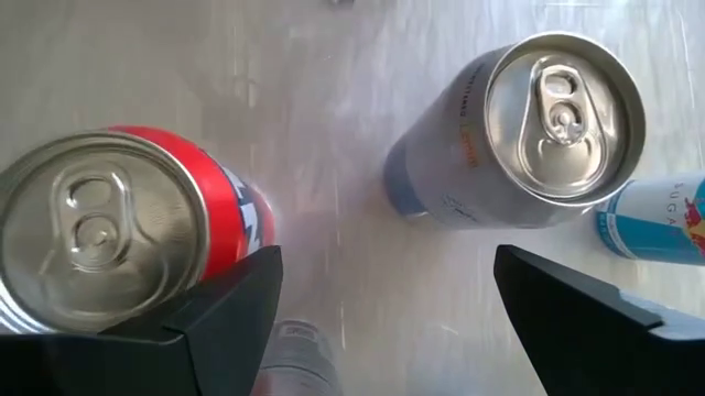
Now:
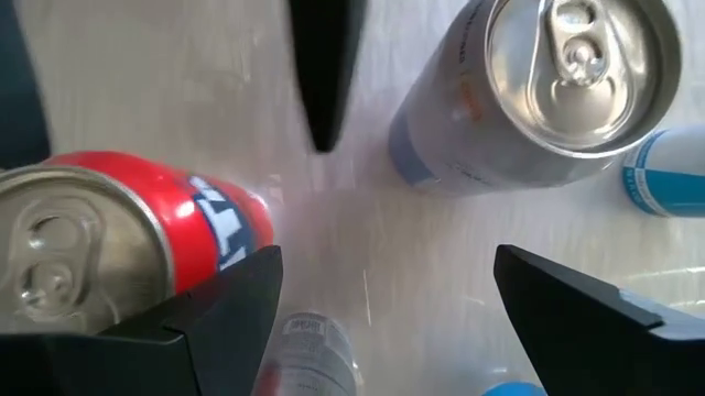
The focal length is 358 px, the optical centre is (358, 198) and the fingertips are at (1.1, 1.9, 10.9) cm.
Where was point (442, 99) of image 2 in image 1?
[441, 144]
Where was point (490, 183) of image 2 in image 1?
[479, 220]
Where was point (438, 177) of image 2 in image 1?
[427, 210]
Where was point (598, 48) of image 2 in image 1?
[578, 114]
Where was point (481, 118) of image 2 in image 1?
[478, 165]
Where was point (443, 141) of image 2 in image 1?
[439, 180]
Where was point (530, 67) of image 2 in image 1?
[521, 125]
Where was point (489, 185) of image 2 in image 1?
[478, 222]
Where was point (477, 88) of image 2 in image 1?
[475, 139]
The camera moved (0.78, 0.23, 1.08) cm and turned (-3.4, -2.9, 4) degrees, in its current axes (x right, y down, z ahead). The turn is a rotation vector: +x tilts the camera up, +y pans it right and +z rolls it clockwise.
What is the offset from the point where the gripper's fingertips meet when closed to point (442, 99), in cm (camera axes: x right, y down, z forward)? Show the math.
Match in image 1: (441, 144)
Lens distortion: small
Without the rotation = (441, 144) rotated by (3.4, 2.9, -4) degrees = (457, 115)
Shift in y = 115 − 99 = 16 px
Pixels from centre = 115 − 198 = -83 px
Depth = (focal length × move down − pixels from centre × move ahead) ÷ shift = (358 × 0.23 − (-83) × 1.08) ÷ 16 = (82.34 − (-89.64)) ÷ 16 = 171.98 ÷ 16 = 10.7 cm
Right of the camera = (x − centre x) × depth ÷ focal length = (442 − 358) × 10.7 ÷ 358 = 2.5 cm
Down from the camera = (y − centre y) × depth ÷ focal length = (99 − 198) × 10.7 ÷ 358 = -3.0 cm
From the fingertips = (right, down, depth) − fingertips = (2.5, -3.0, 10.7) − (1.1, 1.9, 10.9) = (1.4, -4.9, -0.2) cm
Between the fingers? no
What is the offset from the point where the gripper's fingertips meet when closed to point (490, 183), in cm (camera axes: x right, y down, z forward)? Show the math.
Match in image 1: (479, 220)
Lens distortion: small
Without the rotation = (479, 220) rotated by (3.4, 2.9, -4) degrees = (500, 190)
Shift in x = 500 − 490 = 10 px
Pixels from centre = 500 − 358 = 142 px
Depth = (focal length × move right − pixels from centre × move ahead) ÷ shift = (358 × 0.78 − 142 × 1.08) ÷ 10 = (279.24 − 153.36) ÷ 10 = 125.88 ÷ 10 = 12.6 cm
Right of the camera = (x − centre x) × depth ÷ focal length = (490 − 358) × 12.6 ÷ 358 = 4.6 cm
Down from the camera = (y − centre y) × depth ÷ focal length = (183 − 198) × 12.6 ÷ 358 = -0.5 cm
From the fingertips = (right, down, depth) − fingertips = (4.6, -0.5, 12.6) − (1.1, 1.9, 10.9) = (3.5, -2.4, 1.7) cm
Between the fingers? no
